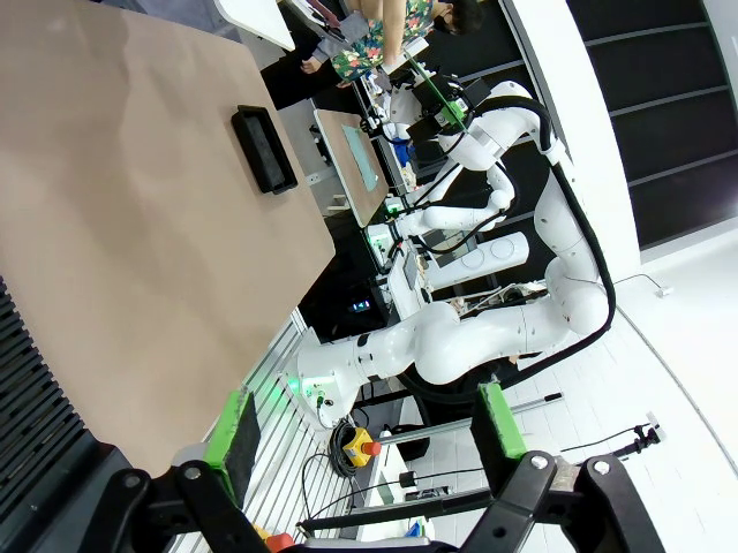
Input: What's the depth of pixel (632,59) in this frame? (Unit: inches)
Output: 142.7 inches
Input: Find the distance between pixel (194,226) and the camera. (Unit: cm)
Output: 54.4 centimeters
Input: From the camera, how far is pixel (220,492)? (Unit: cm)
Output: 9.1 centimeters
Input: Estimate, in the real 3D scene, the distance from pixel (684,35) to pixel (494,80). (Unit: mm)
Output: 2651 millimeters
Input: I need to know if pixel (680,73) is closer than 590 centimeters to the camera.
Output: yes
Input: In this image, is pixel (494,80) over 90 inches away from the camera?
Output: yes
